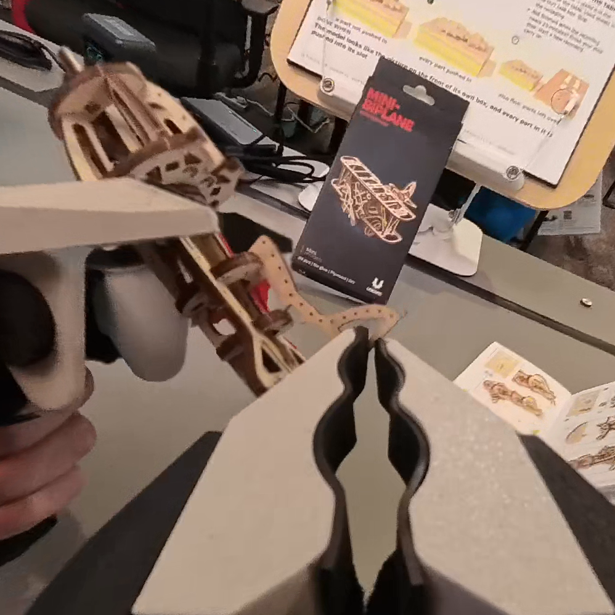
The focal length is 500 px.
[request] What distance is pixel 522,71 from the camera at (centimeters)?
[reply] Looks like 48.5 centimeters.
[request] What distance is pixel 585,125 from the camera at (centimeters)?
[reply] Looks like 47.3 centimeters.
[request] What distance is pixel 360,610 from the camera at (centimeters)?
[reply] Looks like 23.3 centimeters.
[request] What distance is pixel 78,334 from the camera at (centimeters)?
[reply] Looks like 14.6 centimeters.
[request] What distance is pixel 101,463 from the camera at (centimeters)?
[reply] Looks like 28.1 centimeters.
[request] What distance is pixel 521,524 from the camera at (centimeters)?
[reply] Looks like 6.8 centimeters.
